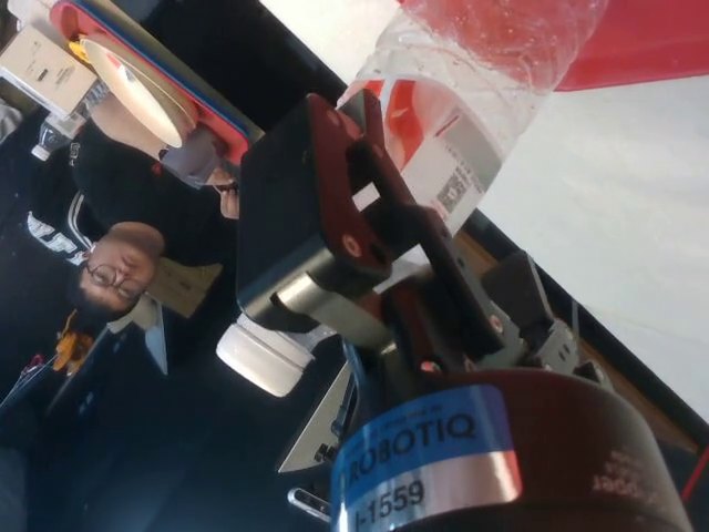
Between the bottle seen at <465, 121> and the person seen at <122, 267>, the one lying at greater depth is the person.
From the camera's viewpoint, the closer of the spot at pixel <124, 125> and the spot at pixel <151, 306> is the spot at pixel <124, 125>.
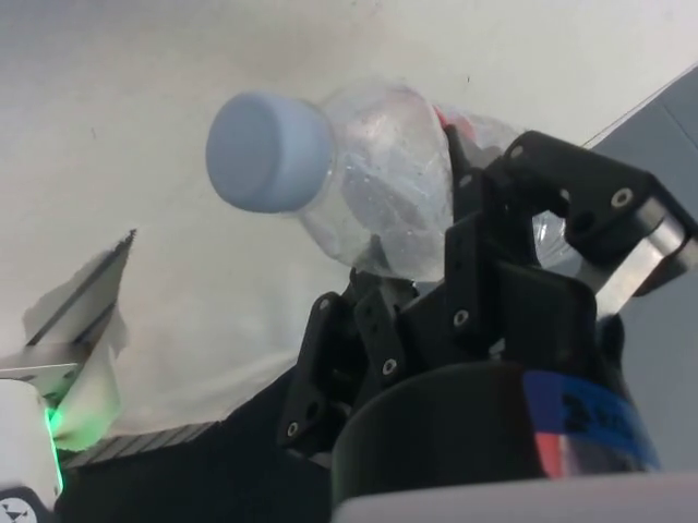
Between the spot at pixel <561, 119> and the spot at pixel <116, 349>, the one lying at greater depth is the spot at pixel <561, 119>.
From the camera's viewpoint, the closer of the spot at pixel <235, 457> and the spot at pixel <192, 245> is the spot at pixel <192, 245>.
